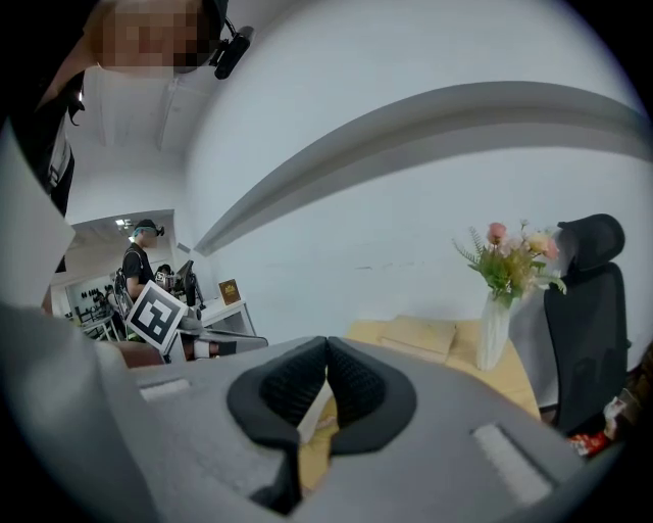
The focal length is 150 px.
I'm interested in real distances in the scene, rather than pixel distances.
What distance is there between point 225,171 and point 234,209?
11.60 inches

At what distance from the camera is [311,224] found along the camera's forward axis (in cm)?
77.4

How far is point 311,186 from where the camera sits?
0.731 meters

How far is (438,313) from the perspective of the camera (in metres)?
0.510

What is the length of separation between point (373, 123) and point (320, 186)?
363mm

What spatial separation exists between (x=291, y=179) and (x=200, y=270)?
218.3 cm

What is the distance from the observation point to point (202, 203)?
1.296m

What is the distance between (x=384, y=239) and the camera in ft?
1.936

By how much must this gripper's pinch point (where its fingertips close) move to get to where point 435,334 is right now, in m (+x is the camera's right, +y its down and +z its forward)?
(0.346, 0.185, 0.294)

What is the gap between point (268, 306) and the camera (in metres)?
1.168

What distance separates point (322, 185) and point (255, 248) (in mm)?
729

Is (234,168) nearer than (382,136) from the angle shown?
No

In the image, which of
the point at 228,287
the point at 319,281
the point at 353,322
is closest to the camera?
the point at 353,322

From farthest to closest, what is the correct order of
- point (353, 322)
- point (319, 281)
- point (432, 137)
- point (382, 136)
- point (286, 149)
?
point (319, 281) > point (353, 322) > point (286, 149) > point (382, 136) > point (432, 137)

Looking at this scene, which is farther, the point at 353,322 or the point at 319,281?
the point at 319,281

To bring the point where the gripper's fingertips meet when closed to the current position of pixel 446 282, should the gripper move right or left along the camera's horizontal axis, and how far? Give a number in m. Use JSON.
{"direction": "right", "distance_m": 0.442}

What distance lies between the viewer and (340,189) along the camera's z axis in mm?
652

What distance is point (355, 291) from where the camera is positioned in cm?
70.4

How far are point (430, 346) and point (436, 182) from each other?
1.760 feet

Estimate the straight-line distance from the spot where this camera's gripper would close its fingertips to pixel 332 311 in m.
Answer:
0.735

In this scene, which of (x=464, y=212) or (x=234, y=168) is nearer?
(x=464, y=212)

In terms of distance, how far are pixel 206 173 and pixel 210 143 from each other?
29.6cm

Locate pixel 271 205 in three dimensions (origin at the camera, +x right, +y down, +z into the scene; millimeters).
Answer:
(-356, -339, 920)

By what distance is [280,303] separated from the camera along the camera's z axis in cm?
106.7

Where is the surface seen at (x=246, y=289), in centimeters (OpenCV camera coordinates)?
(-76.9, 28.8, 134.4)

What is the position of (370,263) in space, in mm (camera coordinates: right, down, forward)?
(182, 17, 639)

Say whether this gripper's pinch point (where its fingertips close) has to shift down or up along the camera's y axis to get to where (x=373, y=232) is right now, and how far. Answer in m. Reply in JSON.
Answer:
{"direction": "up", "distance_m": 0.162}
